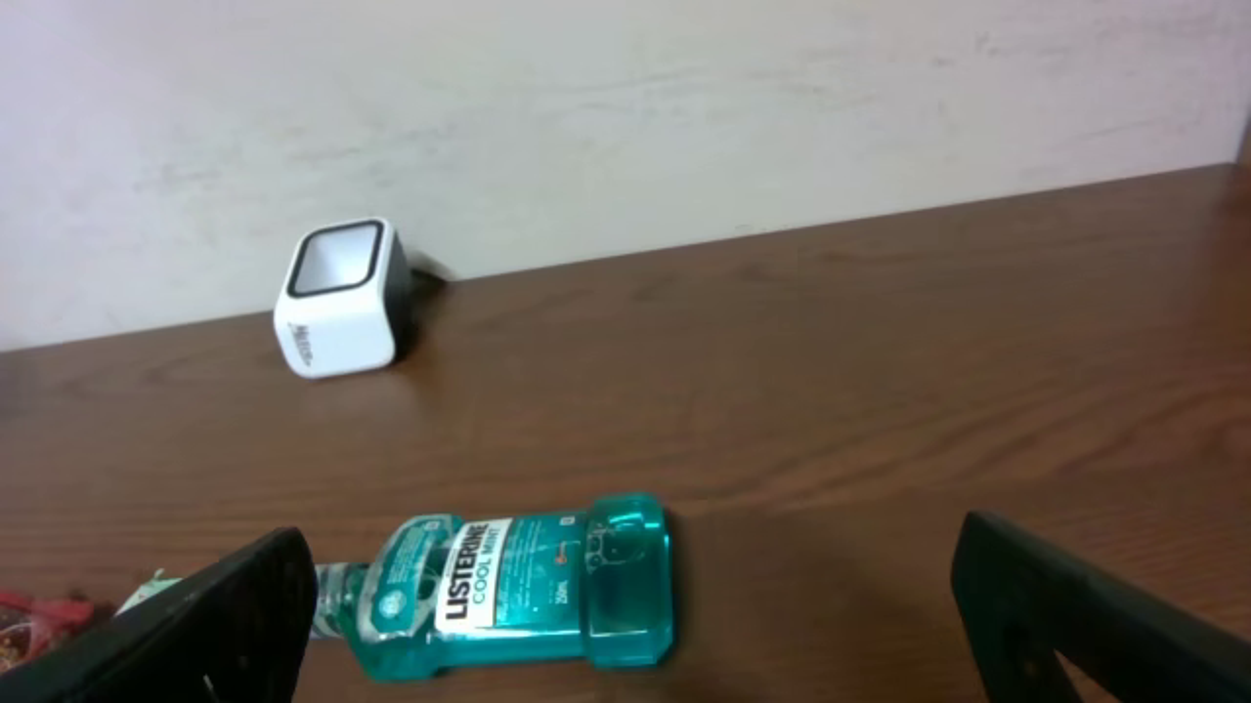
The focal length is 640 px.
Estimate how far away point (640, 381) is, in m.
0.426
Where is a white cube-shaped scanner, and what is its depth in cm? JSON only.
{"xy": [345, 299], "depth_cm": 47.0}
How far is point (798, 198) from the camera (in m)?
0.572
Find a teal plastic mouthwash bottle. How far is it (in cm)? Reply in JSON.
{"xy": [536, 586], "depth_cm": 25.1}
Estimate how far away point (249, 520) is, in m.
0.371
